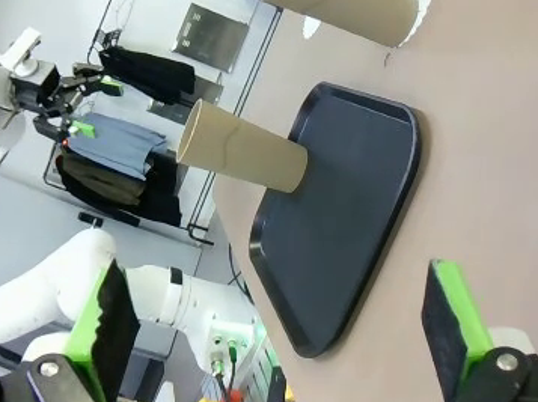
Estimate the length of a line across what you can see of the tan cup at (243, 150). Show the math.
Real size ≈ 7.0 cm
Edges: (234, 176), (254, 124)
Apparent size = √((254 - 234)² + (176 - 124)²) = 56 px
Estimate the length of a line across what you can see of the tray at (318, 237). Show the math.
Real size ≈ 26.4 cm
Edges: (282, 324), (376, 97)
Apparent size = √((376 - 282)² + (324 - 97)²) = 246 px
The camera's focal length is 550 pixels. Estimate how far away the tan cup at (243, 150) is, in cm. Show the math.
Depth = focal length · real size / apparent size = 550 · 7.0 / 56 = 68.8 cm
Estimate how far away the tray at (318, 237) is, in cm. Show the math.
Depth = focal length · real size / apparent size = 550 · 26.4 / 246 = 59.0 cm
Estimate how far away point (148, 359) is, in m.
4.398
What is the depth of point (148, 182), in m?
4.169
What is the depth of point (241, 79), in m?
4.353
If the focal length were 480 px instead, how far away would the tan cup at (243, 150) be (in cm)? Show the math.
Depth = focal length · real size / apparent size = 480 · 7.0 / 56 = 60.0 cm
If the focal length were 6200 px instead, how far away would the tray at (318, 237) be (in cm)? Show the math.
Depth = focal length · real size / apparent size = 6200 · 26.4 / 246 = 665.4 cm
